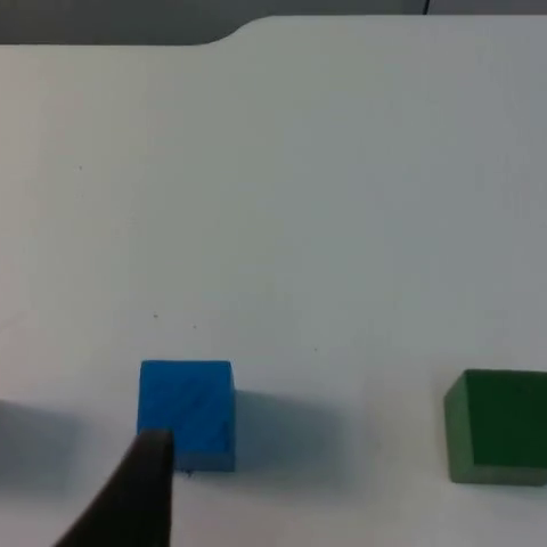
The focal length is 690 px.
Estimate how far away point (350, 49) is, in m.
0.53
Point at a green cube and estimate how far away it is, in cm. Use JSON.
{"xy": [506, 425], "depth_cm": 34.8}
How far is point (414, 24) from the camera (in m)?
0.54
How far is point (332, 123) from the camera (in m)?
0.50
